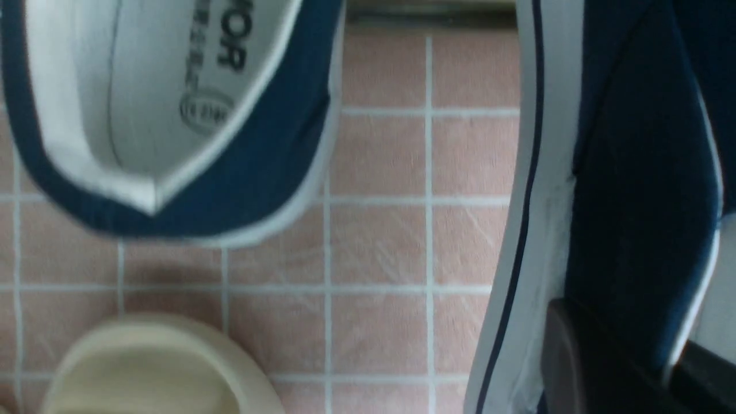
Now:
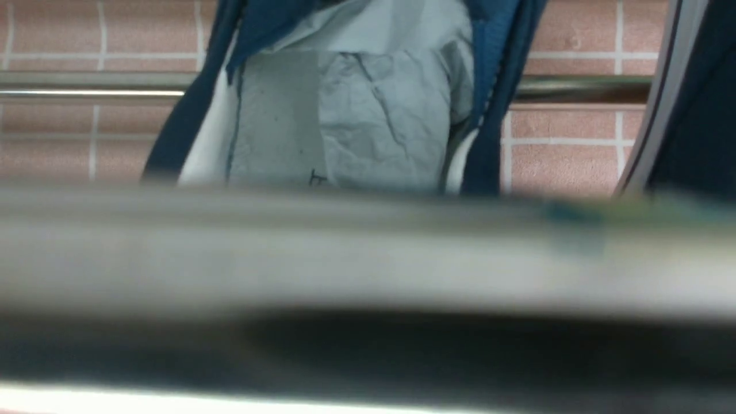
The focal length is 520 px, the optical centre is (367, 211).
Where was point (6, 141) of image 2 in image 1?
out of view
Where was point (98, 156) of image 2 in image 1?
out of view
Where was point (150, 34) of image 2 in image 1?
out of view
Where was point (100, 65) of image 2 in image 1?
out of view
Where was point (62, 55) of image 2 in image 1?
out of view
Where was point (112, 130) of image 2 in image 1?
out of view
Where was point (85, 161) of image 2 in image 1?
out of view
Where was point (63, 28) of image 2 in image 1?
out of view
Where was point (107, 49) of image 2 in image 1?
out of view
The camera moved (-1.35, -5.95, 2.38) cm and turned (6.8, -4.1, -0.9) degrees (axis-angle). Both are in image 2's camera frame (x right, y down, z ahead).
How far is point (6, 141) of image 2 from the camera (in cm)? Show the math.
In image 1: out of view, so can't triangulate
Estimated depth ≈ 25.5 cm
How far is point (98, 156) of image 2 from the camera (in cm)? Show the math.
In image 1: out of view, so can't triangulate
Estimated depth ≈ 25.0 cm
